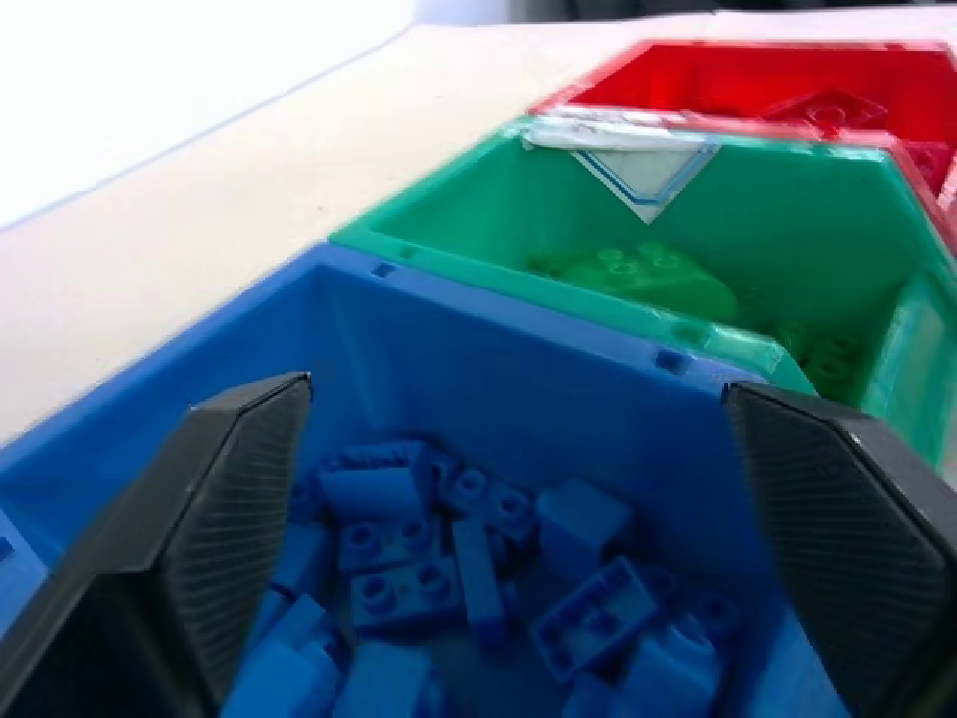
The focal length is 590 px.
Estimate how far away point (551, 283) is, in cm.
17.2
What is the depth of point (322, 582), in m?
0.190
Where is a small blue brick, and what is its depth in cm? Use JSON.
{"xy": [420, 594], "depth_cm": 17.7}
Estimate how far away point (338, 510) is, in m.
0.202
